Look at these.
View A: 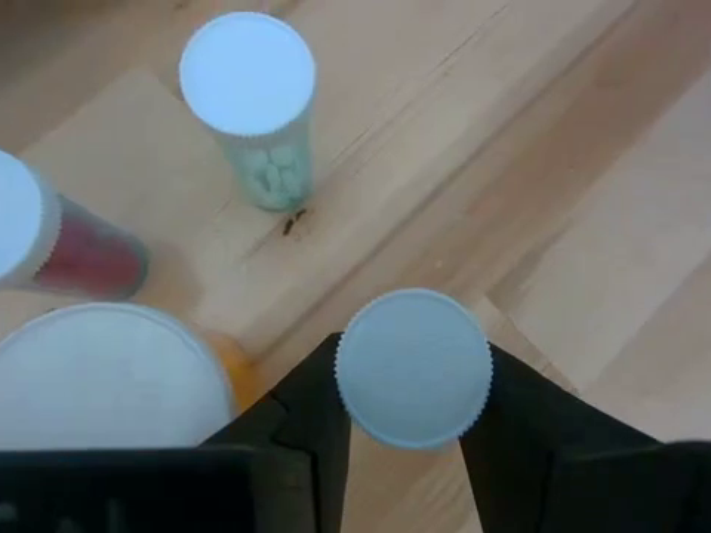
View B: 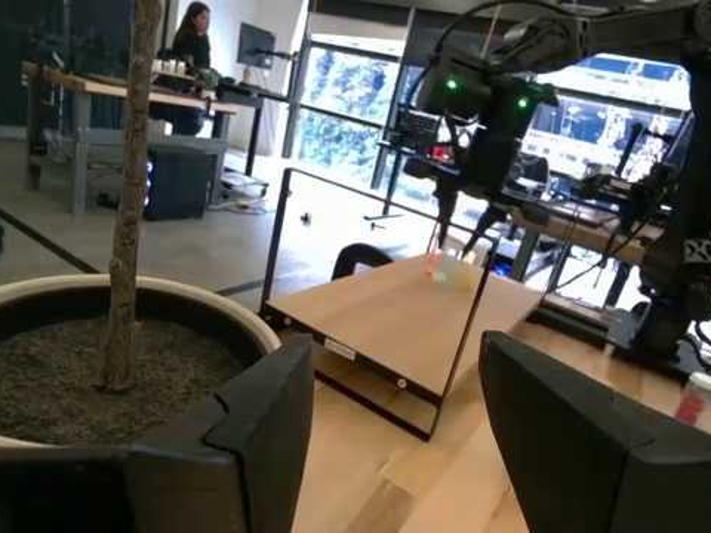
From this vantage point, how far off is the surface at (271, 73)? 385.5 cm
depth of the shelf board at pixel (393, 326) 49.4 cm
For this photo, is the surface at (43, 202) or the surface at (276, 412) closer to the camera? The surface at (276, 412)
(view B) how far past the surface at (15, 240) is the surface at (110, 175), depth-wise 84.7 cm
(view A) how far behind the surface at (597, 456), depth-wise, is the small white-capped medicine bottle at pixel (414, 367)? 2.5 cm
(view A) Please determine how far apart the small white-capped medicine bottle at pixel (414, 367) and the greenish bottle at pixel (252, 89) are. 5.8 cm
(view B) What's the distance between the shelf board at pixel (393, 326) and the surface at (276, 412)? 42.7 cm
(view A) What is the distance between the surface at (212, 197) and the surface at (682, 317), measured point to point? 15.3 cm
